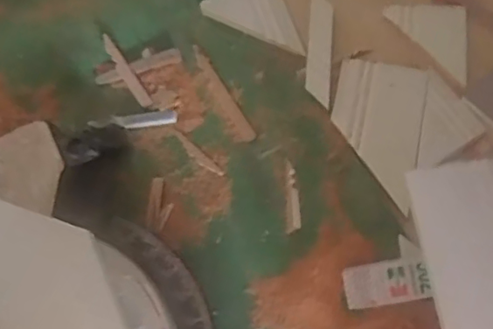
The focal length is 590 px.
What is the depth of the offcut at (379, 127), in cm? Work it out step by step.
Opposite edges: (424, 71), (404, 216)
True size ≈ 15.9 cm
Apparent size = √((424 - 404)² + (216 - 71)²) = 146 px
Depth = focal length · true size / apparent size = 590 · 15.9 / 146 = 64.3 cm
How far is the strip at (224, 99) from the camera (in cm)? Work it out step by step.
Opposite edges: (192, 46), (252, 141)
True size ≈ 12.7 cm
Apparent size = √((252 - 192)² + (141 - 46)²) = 112 px
Depth = focal length · true size / apparent size = 590 · 12.7 / 112 = 66.9 cm
